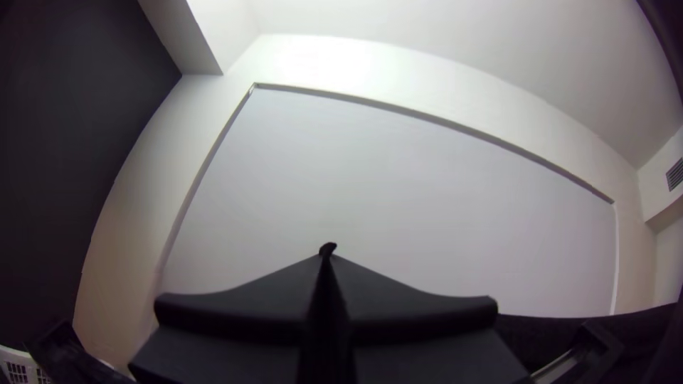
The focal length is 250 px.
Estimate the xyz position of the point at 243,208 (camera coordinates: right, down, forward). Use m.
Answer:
(-0.255, 0.038, 0.746)

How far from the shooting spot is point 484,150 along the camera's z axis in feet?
2.308

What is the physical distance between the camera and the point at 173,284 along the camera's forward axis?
685 mm

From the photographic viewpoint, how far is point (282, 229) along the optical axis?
0.708 m

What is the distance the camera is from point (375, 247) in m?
0.654

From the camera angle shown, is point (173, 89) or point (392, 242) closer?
point (392, 242)

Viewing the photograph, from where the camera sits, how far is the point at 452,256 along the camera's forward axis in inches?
24.00

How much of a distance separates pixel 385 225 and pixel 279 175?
361 mm

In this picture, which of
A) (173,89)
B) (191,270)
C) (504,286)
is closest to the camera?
(504,286)

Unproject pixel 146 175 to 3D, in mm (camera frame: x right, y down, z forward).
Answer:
(-762, -91, 846)

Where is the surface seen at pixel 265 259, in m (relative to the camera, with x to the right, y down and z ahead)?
(-0.170, 0.181, 0.682)

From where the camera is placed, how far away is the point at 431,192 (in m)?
0.683

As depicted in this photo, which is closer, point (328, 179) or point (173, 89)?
point (328, 179)

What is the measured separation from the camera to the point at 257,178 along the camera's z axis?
0.778 metres

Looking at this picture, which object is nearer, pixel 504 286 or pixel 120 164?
pixel 504 286

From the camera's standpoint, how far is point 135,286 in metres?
0.678

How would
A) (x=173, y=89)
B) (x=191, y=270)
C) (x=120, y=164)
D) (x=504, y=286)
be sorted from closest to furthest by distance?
(x=504, y=286) < (x=191, y=270) < (x=120, y=164) < (x=173, y=89)

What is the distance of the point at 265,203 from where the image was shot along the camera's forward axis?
29.26 inches

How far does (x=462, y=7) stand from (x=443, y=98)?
42.1cm

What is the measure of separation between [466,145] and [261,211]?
0.708 meters

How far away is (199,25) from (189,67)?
1.049ft

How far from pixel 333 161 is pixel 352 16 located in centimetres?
71.5

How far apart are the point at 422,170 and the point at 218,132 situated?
74.3cm
